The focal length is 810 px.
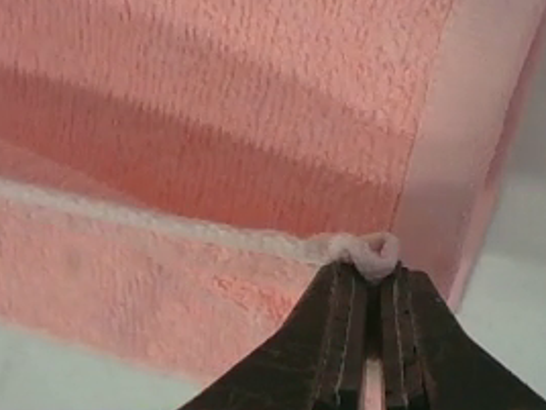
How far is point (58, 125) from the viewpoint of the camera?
22.4cm

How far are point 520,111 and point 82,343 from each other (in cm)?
17.3

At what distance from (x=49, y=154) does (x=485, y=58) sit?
0.404 feet

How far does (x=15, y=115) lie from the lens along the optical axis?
8.92 inches

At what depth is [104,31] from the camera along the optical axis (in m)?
0.205

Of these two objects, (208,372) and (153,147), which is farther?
(208,372)

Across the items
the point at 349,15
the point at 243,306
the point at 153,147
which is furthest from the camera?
the point at 243,306

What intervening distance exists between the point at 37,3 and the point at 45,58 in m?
0.015

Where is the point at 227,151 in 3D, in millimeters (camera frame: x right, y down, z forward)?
(-11, -14, 211)

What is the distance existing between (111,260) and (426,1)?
133mm

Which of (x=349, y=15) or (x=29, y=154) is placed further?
(x=29, y=154)

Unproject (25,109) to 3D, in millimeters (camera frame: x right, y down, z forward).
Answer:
(-66, -26, 225)

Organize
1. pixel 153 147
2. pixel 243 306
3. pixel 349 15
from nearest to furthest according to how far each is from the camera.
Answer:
pixel 349 15 < pixel 153 147 < pixel 243 306

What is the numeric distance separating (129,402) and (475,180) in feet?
0.538

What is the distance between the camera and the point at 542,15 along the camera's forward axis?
0.539 ft

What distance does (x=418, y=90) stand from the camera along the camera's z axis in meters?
0.184

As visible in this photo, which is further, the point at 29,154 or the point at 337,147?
the point at 29,154

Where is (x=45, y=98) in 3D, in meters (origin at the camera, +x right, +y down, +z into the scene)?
(-0.060, -0.028, 0.221)

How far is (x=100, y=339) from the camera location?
0.277m

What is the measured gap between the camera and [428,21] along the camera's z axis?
0.570 feet

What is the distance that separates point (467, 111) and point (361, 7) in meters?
0.034

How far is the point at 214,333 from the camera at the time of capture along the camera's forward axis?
0.838 feet

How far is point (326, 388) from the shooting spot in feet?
0.285
